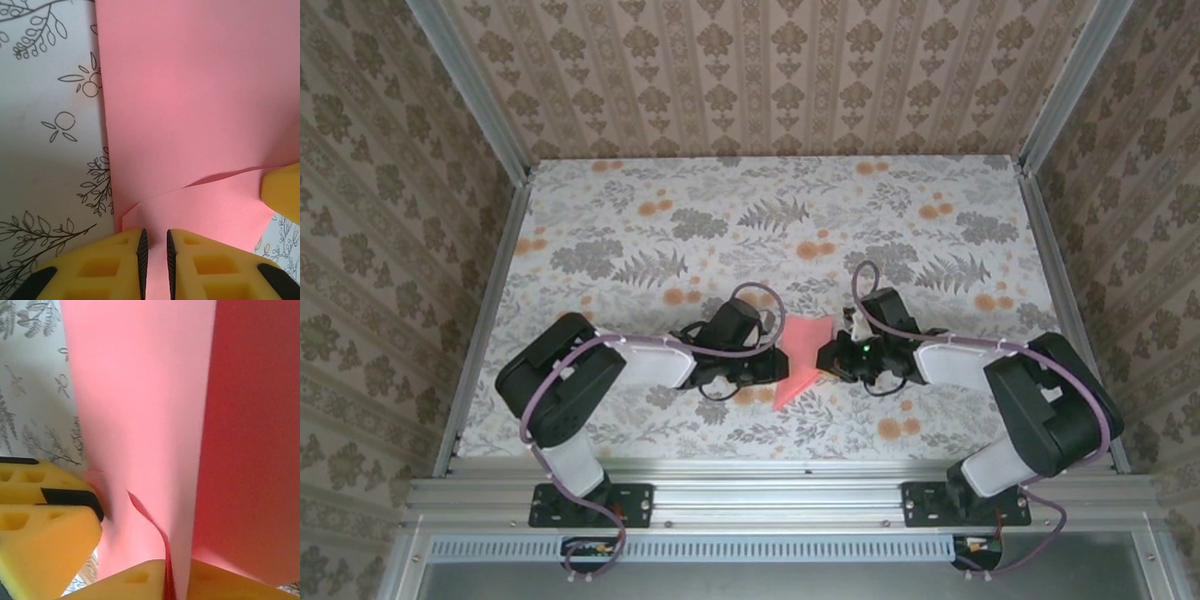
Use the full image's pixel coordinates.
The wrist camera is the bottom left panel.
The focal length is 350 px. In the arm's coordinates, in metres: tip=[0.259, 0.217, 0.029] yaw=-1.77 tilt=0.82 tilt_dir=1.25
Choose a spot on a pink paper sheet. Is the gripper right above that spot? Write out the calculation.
Pink paper sheet: at (236, 386)
Spot straight below the gripper: (216, 543)
Error right in the image ≈ 0.013 m
Error up in the image ≈ 0.051 m
Image right, in the arm's axes = (cos(yaw), sin(yaw)) = (cos(-1.77), sin(-1.77)) = (-0.198, -0.980)
Image up, in the arm's axes = (-sin(yaw), cos(yaw)) = (0.980, -0.198)
Move = error right * image right + error up * image up = 0.013 * (-0.198, -0.980) + 0.051 * (0.980, -0.198) = (0.047, -0.023) m
New position = tip + move = (0.259, 0.217) + (0.047, -0.023) = (0.306, 0.194) m
Distance to move = sqrt(0.047^2 + (-0.023)^2) = 0.052 m
Lined up (within 0.02 m)? 0.052 >= 0.02, so no
